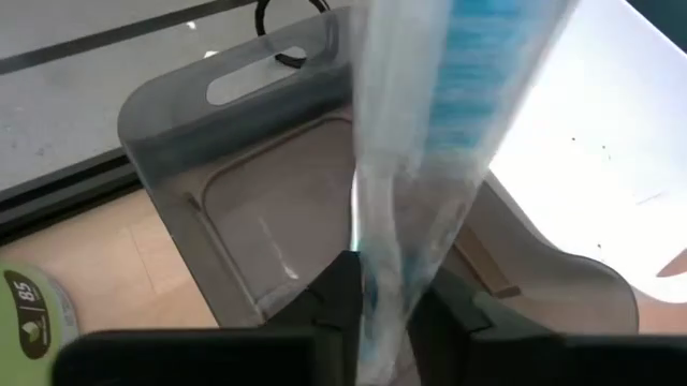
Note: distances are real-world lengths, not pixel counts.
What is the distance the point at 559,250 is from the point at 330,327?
0.144 m

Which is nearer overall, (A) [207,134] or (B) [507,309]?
(B) [507,309]

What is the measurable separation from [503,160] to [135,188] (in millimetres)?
248

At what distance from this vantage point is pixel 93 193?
0.201 m

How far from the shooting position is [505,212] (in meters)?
0.177

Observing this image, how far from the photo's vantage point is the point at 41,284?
0.170 meters

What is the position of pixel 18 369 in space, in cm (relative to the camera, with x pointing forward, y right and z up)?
(13.3, -12.6, -6.7)

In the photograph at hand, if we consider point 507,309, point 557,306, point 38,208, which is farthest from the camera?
point 38,208

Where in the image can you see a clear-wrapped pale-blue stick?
[413,161]

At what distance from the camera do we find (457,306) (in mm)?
67

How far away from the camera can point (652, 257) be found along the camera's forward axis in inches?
9.19

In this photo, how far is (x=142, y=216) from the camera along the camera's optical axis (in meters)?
0.209

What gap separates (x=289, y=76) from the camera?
192 mm

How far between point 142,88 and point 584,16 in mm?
267

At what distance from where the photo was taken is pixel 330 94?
0.227 m

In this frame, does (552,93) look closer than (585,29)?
No

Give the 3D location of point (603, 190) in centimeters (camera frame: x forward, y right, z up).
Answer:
(25.0, 18.7, 0.5)
